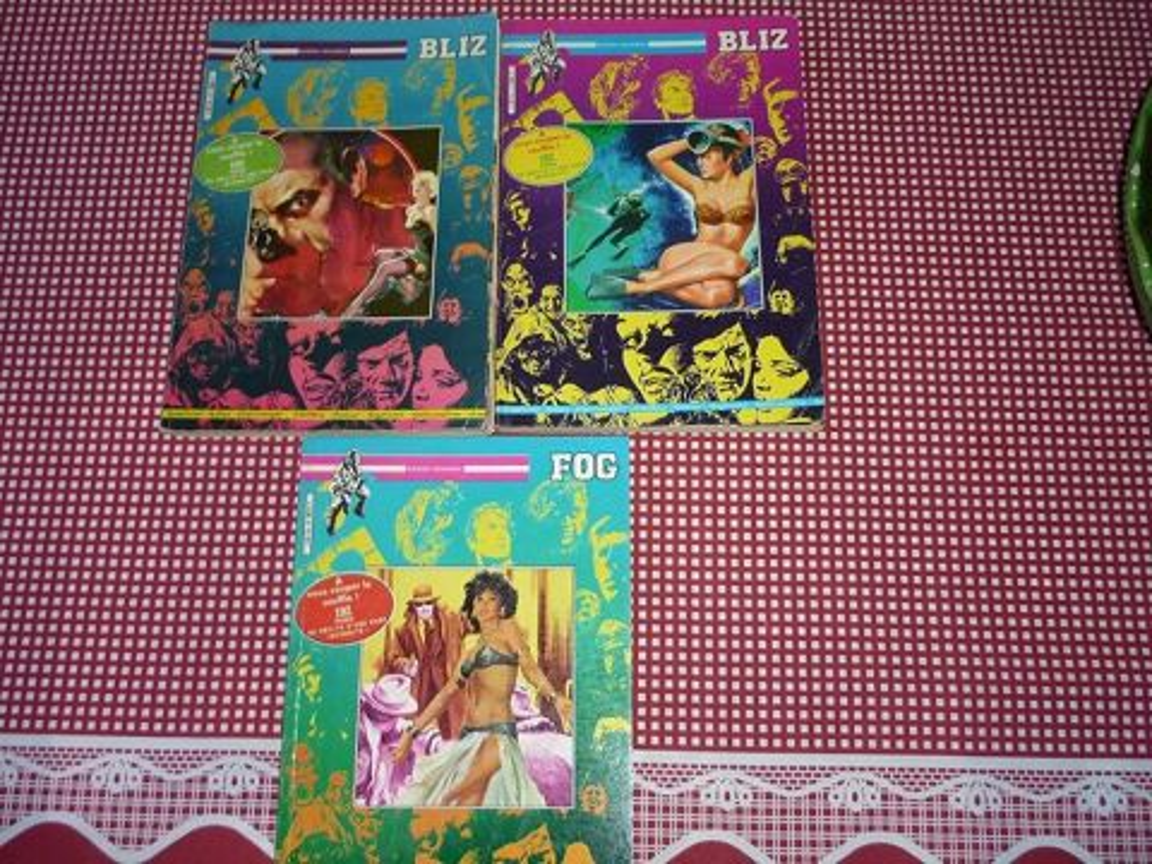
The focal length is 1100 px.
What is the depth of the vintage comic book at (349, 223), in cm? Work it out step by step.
Edges: (329, 23), (329, 430)
True size ≈ 16.9 cm
Size in pixels = 430 − 23 = 407 px
Distance from the camera = focal length × true size / size in pixels = 1100 × 16.9 / 407 = 45.7 cm
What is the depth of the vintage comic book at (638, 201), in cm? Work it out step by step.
Edges: (657, 21), (657, 426)
True size ≈ 16.7 cm
Size in pixels = 426 − 21 = 405 px
Distance from the camera = focal length × true size / size in pixels = 1100 × 16.7 / 405 = 45.4 cm
